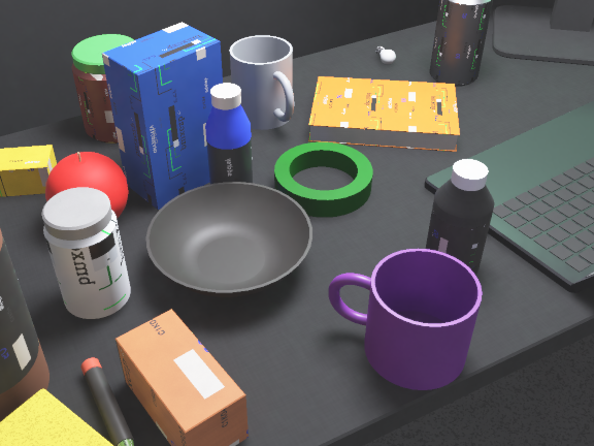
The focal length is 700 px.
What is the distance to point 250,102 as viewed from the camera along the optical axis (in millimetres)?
859

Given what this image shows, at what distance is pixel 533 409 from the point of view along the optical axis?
1517 mm

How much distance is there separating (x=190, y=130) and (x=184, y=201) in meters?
0.08

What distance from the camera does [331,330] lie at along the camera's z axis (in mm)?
633

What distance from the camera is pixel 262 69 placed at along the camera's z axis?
2.715 feet

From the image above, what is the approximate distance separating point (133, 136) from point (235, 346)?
0.826ft

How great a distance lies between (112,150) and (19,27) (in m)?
0.45

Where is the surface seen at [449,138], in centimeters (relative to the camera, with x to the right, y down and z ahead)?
(17.9, -10.0, 83.9)

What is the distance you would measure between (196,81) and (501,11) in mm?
626

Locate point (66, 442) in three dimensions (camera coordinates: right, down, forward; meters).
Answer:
(-0.168, 0.160, 0.503)

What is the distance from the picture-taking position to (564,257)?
69.1 centimetres

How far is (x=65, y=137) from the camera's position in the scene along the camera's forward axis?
86.7 centimetres

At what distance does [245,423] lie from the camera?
53.5 cm

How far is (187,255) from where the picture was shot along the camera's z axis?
27.47 inches

